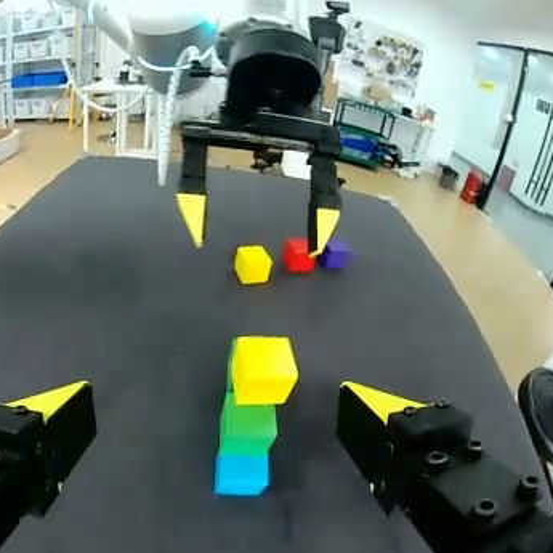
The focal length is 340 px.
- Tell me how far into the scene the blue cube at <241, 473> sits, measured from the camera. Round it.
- Estimated at 18 centimetres.
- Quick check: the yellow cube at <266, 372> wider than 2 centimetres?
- Yes.
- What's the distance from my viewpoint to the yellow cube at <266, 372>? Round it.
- It's roughly 18 centimetres from the lens.
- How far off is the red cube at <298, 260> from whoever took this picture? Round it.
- The depth is 41 centimetres.
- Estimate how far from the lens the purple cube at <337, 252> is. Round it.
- It's roughly 42 centimetres from the lens.
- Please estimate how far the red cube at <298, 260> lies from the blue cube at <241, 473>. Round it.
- Close to 28 centimetres.
